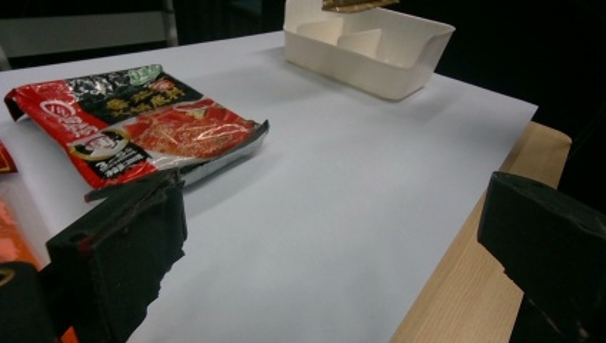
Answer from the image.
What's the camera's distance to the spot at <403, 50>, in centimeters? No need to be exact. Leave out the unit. 51
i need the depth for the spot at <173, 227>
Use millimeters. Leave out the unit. 79
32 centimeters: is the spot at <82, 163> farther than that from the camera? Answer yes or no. no
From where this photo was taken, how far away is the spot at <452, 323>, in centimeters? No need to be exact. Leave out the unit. 20
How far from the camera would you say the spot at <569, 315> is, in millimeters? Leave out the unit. 64
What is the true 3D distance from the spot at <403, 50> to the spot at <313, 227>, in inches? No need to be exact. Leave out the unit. 16
